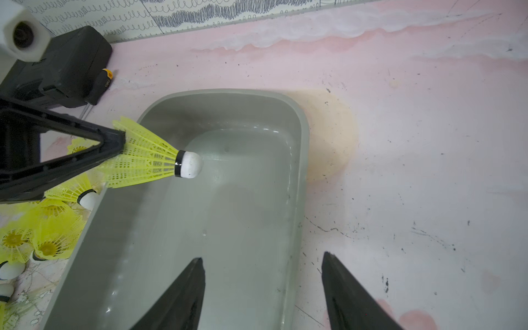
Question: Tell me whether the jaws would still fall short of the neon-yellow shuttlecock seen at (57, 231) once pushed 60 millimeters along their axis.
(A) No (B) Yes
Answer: B

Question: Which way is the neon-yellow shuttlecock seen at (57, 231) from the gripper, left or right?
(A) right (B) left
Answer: B

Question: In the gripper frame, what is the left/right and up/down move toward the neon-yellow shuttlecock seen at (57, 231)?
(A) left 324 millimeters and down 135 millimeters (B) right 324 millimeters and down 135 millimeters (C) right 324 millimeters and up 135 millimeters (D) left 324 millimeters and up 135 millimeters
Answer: A

